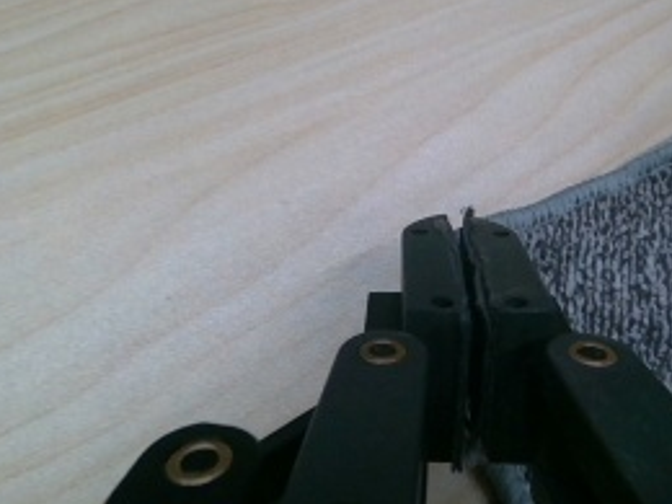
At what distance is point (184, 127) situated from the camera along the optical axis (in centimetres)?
13.6

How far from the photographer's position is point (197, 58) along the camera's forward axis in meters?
0.145

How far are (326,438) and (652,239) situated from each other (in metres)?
0.075

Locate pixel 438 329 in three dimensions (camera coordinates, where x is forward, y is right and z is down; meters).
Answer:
(0.078, 0.014, 0.011)

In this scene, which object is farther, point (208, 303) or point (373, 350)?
point (208, 303)

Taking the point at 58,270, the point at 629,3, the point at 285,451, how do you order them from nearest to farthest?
1. the point at 285,451
2. the point at 58,270
3. the point at 629,3

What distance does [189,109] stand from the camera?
13.8 centimetres

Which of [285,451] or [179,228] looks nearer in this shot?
[285,451]

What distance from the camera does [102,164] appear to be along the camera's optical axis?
0.434 feet

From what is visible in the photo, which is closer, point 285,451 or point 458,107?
point 285,451

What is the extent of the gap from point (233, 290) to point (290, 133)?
41 millimetres

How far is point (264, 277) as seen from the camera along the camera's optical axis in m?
0.119

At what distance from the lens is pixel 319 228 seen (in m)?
0.124

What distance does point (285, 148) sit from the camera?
0.436 ft

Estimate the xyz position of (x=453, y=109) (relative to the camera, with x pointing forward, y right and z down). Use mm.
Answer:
(137, 29, -36)

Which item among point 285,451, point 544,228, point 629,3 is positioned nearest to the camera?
point 285,451

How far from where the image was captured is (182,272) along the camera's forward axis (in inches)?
4.75

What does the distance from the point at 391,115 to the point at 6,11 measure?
10.2 centimetres

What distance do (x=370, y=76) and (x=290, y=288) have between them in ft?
0.196

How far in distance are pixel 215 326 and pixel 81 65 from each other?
77 mm

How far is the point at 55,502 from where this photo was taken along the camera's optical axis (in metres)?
0.104

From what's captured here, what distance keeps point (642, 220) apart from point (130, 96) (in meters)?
0.119

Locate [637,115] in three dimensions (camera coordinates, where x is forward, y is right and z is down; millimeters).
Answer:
(135, 77, -35)
